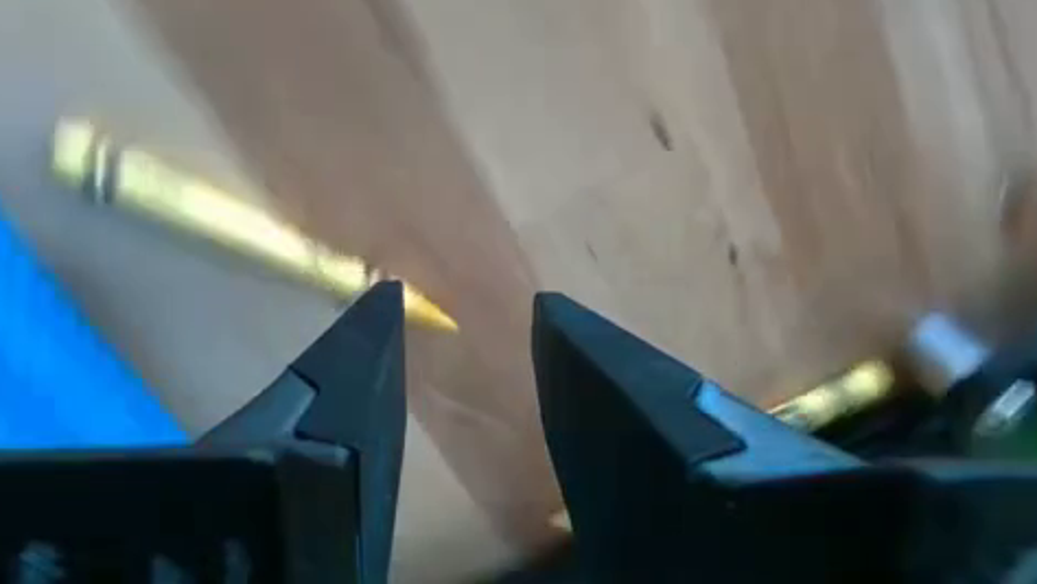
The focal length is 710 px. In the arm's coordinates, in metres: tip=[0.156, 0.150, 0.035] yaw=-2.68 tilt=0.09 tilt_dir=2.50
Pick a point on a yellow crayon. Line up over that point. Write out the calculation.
Yellow crayon: pixel (130, 182)
Where the gripper would land: (457, 183)
Offset right in the image: about -0.069 m
Offset up in the image: about 0.003 m
Image right, in the arm's axes = (cos(yaw), sin(yaw)) = (cos(-2.68), sin(-2.68)) = (-0.895, -0.445)
Image up, in the arm's axes = (-sin(yaw), cos(yaw)) = (0.445, -0.895)
Move = offset right * image right + offset up * image up = -0.069 * (-0.895, -0.445) + 0.003 * (0.445, -0.895) = (0.063, 0.028) m
Target = tip + move = (0.156, 0.150) + (0.063, 0.028) = (0.219, 0.178) m
Distance to move = sqrt(0.063^2 + 0.028^2) = 0.069 m
Already lined up (within 0.02 m)? 0.069 >= 0.02, so no
